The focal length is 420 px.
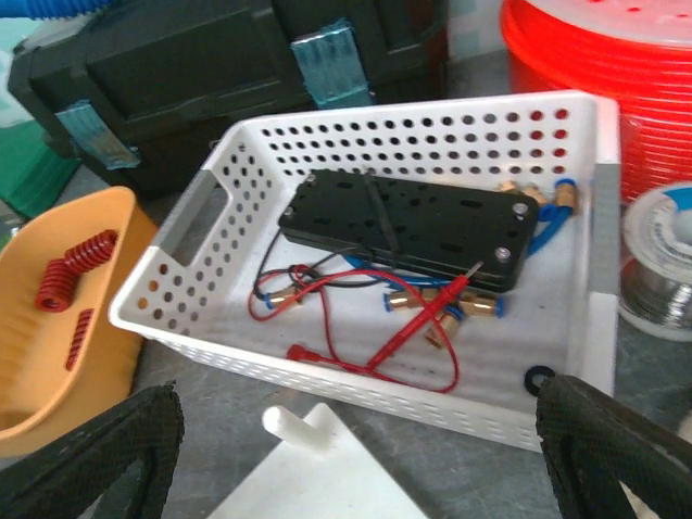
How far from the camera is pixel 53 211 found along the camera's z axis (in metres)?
0.428

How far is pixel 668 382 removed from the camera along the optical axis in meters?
0.226

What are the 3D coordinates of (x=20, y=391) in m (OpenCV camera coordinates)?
(-0.299, 0.121, 0.381)

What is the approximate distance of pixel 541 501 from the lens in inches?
8.46

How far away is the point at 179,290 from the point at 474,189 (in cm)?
23.4

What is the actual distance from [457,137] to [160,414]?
0.279 meters

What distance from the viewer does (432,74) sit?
31.8 centimetres

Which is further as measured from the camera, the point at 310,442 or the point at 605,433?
the point at 310,442

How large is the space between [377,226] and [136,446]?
0.837ft

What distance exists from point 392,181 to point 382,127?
0.043 m

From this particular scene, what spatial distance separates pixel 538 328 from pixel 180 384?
0.266 m

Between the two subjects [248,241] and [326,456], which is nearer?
[326,456]

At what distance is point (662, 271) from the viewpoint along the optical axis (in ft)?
0.659

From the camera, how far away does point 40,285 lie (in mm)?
426

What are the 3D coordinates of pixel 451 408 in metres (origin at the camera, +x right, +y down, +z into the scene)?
(0.045, 0.063, 0.179)

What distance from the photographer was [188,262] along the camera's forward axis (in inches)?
13.90

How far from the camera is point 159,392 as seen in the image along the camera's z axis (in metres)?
0.087

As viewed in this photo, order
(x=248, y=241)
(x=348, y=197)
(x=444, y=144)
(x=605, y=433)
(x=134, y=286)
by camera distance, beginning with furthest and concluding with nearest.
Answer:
1. (x=248, y=241)
2. (x=348, y=197)
3. (x=444, y=144)
4. (x=134, y=286)
5. (x=605, y=433)

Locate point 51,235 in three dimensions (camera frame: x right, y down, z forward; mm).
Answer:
(-311, -26, 439)

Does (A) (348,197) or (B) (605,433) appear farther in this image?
(A) (348,197)

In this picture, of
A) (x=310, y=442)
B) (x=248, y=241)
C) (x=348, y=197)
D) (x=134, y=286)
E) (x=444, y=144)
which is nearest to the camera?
(x=310, y=442)

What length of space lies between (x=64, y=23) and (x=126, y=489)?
43.3cm

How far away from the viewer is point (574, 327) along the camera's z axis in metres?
0.238
